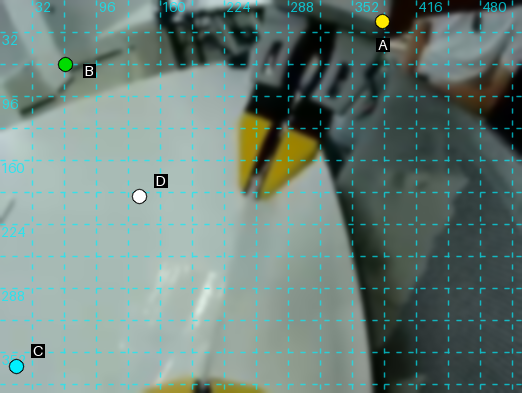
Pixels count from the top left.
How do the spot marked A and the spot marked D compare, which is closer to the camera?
The spot marked A.
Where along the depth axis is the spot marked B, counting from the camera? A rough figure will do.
Around 339cm.
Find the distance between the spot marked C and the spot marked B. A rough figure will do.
Around 449cm.
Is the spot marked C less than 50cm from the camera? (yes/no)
Yes.
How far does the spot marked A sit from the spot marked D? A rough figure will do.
Around 38cm.
